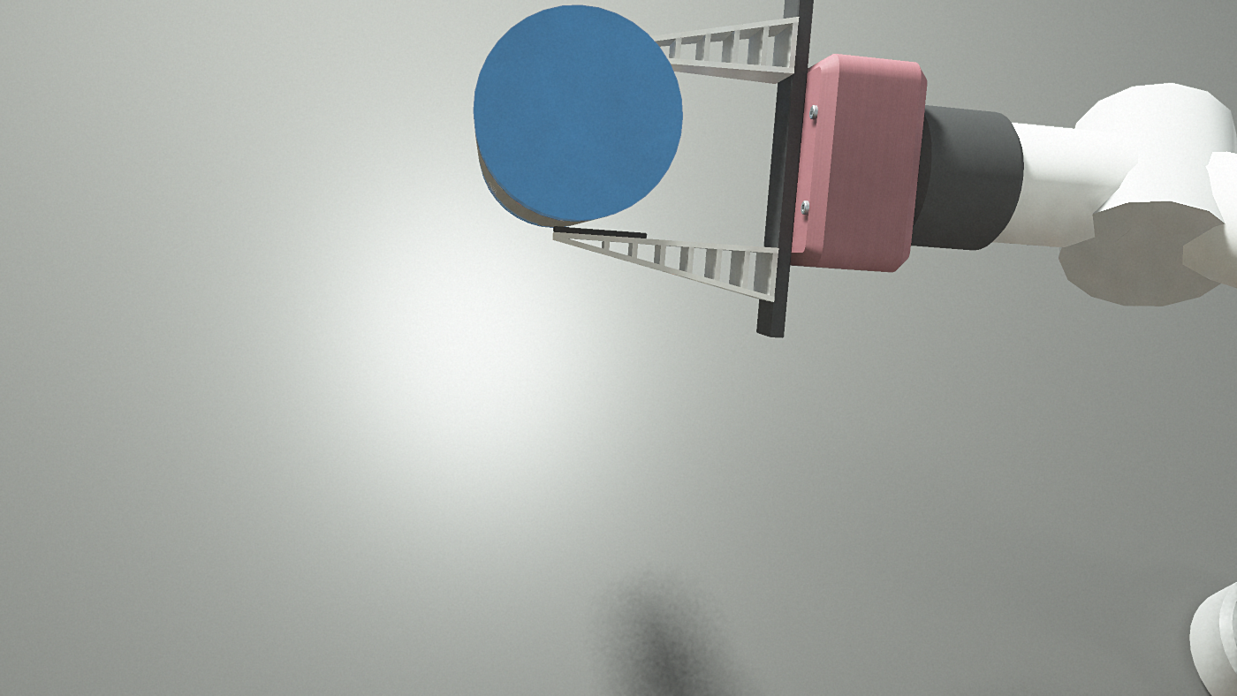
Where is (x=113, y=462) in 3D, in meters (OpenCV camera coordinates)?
(-0.292, 0.066, 0.528)

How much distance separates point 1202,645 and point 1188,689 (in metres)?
0.03

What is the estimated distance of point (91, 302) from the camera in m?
0.59

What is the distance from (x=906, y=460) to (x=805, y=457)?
0.06 metres

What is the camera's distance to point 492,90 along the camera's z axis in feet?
0.83

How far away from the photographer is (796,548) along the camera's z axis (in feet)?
1.68

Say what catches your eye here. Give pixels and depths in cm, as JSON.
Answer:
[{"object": "bottle", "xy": [575, 116], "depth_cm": 25.7}]

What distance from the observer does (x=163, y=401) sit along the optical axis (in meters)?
0.55

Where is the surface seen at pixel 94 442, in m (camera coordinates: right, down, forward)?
(-0.307, 0.056, 0.534)

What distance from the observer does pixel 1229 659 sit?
17.88 inches

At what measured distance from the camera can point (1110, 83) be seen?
726 mm

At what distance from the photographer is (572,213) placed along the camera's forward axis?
260 mm

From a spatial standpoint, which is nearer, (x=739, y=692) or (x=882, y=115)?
(x=882, y=115)

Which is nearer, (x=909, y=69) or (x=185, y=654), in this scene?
(x=909, y=69)

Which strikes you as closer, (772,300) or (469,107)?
(772,300)

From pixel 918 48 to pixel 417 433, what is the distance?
509mm

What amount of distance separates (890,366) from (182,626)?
17.12 inches

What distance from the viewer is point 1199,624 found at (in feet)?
1.58
